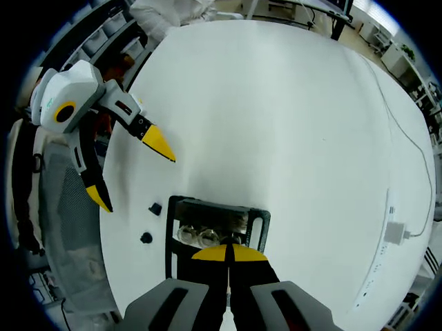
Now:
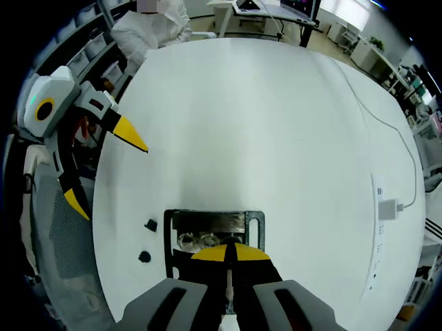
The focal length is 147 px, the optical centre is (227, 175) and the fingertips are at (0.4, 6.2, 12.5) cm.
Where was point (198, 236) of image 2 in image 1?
[199, 230]
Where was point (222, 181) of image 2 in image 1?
[233, 173]
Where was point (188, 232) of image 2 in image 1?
[188, 226]
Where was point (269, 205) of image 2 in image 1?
[277, 204]
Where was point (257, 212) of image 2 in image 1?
[264, 211]
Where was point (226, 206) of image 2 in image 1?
[234, 199]
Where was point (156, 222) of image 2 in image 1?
[160, 206]
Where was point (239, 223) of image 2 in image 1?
[242, 224]
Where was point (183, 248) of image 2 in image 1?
[182, 239]
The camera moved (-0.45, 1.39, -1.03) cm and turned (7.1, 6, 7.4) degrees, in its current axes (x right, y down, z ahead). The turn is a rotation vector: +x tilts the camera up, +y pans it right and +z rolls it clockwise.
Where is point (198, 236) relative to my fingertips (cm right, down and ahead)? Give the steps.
Same point in image 1: (199, 230)
Lens distortion: small
Without the rotation = (199, 230) rotated by (-7.1, -6, -7.4) degrees = (190, 258)
Parallax in y = 258 - 236 = 22 px
Pixels from centre = 258 - 175 = 83 px
Depth = (focal length * move down - pixels from centre * move ahead) / parallax = (147 * 1.39 - 83 * (-1.03)) / 22 = (204.33 - (-85.49)) / 22 = 289.82 / 22 = 13.2 cm
Right of the camera: about -2.8 cm
Down from the camera: about 6.0 cm
From the fingertips = (right, down, depth) - fingertips = (-2.8, 6.0, 13.2) - (0.4, 6.2, 12.5) = (-3.2, -0.2, 0.7) cm
Is that point where the fingertips would close? maybe
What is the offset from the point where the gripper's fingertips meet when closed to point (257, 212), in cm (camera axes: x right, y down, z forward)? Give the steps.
Same point in image 1: (264, 211)
Lens distortion: small
Without the rotation = (264, 211) rotated by (-7.1, -6, -7.4) degrees = (255, 226)
Parallax in y = 226 - 212 = 14 px
Pixels from centre = 226 - 175 = 51 px
Depth = (focal length * move down - pixels from centre * move ahead) / parallax = (147 * 1.39 - 51 * (-1.03)) / 14 = (204.33 - (-52.53)) / 14 = 256.86 / 14 = 18.3 cm
Right of the camera: about 3.9 cm
Down from the camera: about 4.8 cm
From the fingertips = (right, down, depth) - fingertips = (3.9, 4.8, 18.3) - (0.4, 6.2, 12.5) = (3.5, -1.4, 5.8) cm
Is that point where the fingertips would close? no
